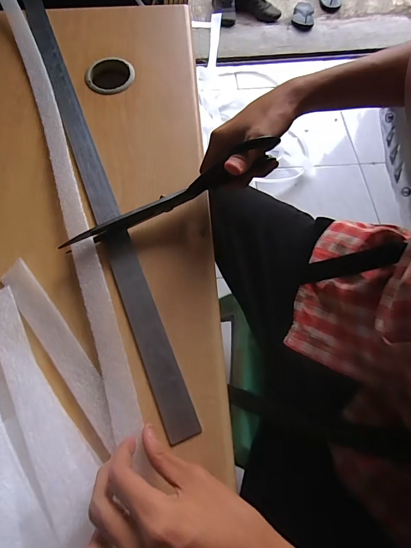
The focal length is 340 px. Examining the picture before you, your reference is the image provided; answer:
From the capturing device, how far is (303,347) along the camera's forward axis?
455mm

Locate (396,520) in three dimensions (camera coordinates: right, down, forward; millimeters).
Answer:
(175, 223, 403)

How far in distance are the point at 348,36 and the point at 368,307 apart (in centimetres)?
156.6

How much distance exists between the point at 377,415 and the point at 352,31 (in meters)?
1.670

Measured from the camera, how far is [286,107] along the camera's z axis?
1.024 ft

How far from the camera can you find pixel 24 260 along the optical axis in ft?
1.131

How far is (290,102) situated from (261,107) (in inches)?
1.09

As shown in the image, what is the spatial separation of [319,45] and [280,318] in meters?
1.442

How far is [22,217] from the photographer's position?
0.358 meters

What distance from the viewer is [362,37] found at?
143.1cm

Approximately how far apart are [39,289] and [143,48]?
0.365m

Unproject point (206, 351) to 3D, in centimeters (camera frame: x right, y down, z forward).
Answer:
(-0.2, 6.9, 35.1)

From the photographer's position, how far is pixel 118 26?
0.441 meters

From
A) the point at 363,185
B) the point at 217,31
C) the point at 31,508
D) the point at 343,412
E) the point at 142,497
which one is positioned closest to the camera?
the point at 142,497

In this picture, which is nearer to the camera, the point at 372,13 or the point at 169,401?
the point at 169,401

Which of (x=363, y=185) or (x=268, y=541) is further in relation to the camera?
(x=363, y=185)

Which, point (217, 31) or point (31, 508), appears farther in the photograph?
point (217, 31)

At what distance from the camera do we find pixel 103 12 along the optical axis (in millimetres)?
441

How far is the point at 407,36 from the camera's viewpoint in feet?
4.748

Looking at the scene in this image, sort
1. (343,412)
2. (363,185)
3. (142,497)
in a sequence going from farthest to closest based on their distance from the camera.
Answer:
(363,185) → (343,412) → (142,497)

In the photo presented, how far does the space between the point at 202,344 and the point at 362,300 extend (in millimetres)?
185

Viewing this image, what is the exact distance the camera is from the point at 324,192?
125.5 cm

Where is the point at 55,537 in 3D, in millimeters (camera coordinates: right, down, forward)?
(-112, 184, 280)
